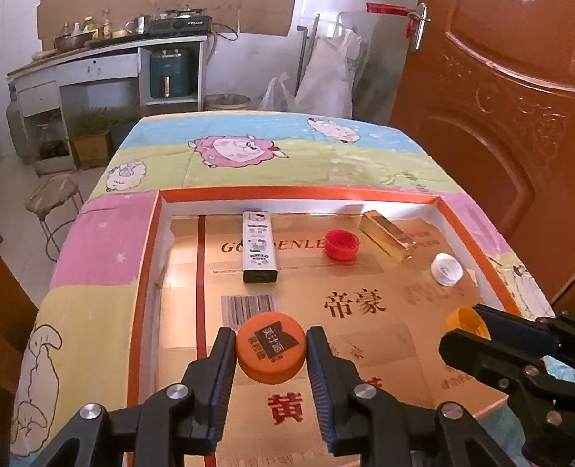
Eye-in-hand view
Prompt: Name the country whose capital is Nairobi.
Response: Kenya

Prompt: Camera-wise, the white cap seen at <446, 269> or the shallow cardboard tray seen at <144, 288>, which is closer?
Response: The shallow cardboard tray

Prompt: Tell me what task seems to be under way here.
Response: Picking or placing small objects in a tray

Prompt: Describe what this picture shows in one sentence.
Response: A black gripper holds a round red-orange object above a shallow tray with a few small items in it, on a table covered with a colourful sheep-patterned cloth.

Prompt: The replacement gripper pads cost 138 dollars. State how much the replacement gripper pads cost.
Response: 138 dollars

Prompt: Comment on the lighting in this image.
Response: Bright and fairly even

